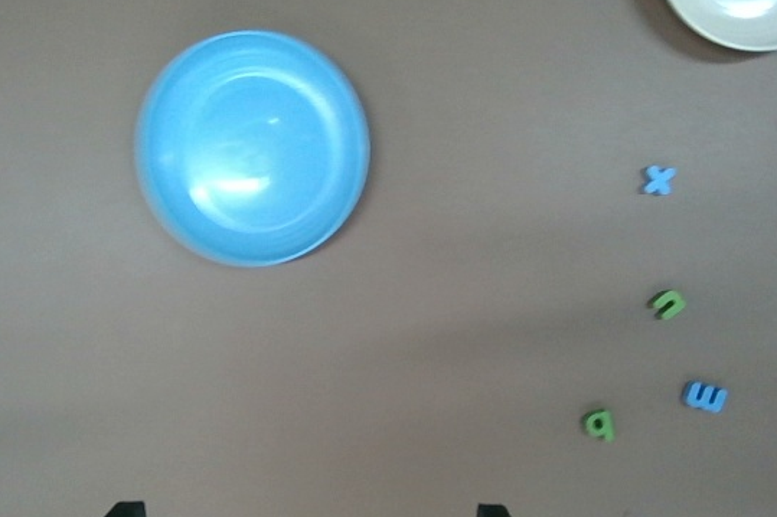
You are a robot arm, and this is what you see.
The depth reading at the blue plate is 19.8 inches.
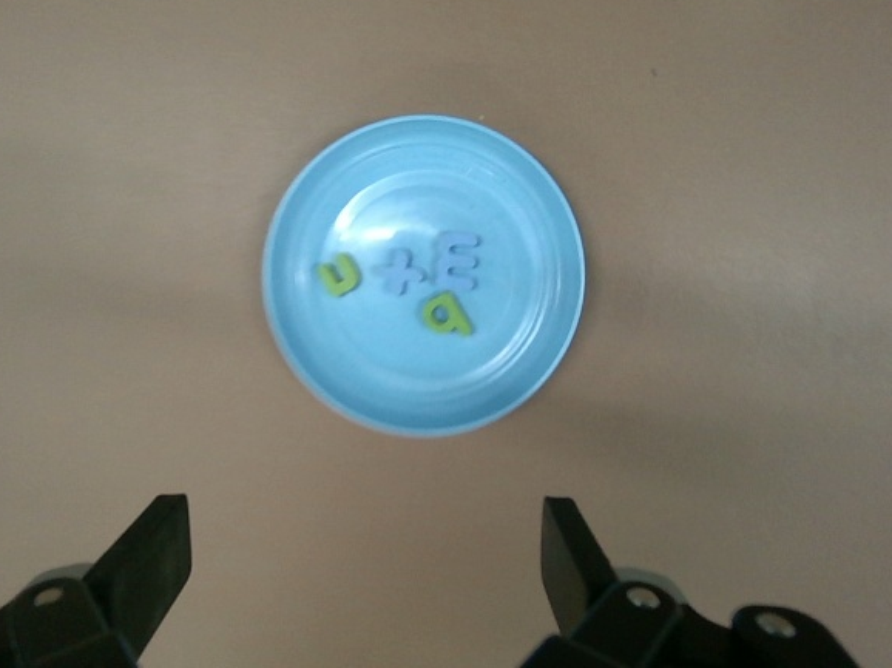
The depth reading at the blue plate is 15.3 inches.
